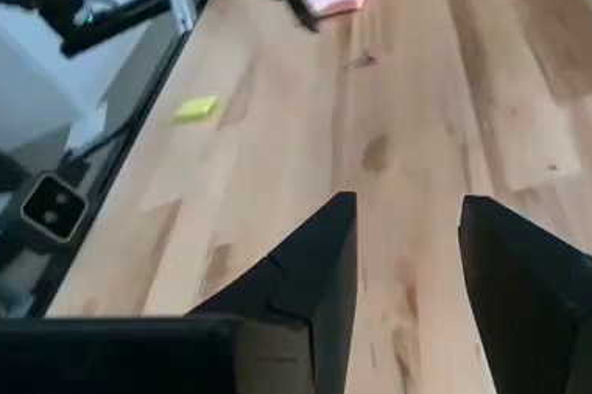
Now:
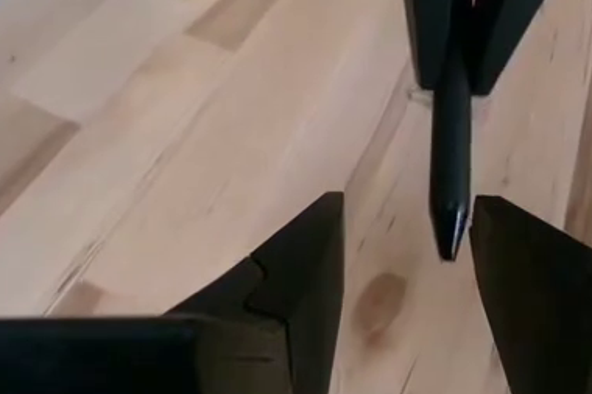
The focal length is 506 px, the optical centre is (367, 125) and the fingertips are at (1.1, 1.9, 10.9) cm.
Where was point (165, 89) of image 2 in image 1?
[217, 157]
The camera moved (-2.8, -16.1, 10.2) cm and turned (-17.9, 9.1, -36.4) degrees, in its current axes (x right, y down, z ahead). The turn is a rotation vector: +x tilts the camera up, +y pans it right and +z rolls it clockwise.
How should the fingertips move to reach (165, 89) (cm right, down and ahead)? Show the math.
Match in image 1: (217, 157)
Lens distortion: small
Corrected for the turn = (217, 157) rotated by (17.9, -9.1, 36.4) degrees = (182, -133)
Parallax in y = -133 - 89 = -222 px
Pixels from centre = -133 - 125 = -258 px
Depth = (focal length · move down - pixels from centre · move ahead) / parallax = (506 · (-16.1) - (-258) · 10.2) / (-222) = (-8146.6 - (-2631.6)) / (-222) = -5515 / (-222) = 24.8 cm
Right of the camera = (x - centre x) · depth / focal length = (165 - 367) · 24.8 / 506 = -9.9 cm
Down from the camera = (y - centre y) · depth / focal length = (89 - 125) · 24.8 / 506 = -1.8 cm
Offset = (right, down, depth) - fingertips = (-9.9, -1.8, 24.8) - (1.1, 1.9, 10.9) = (-11.0, -3.7, 13.9) cm
If I closed now, would that point be between the fingertips? no
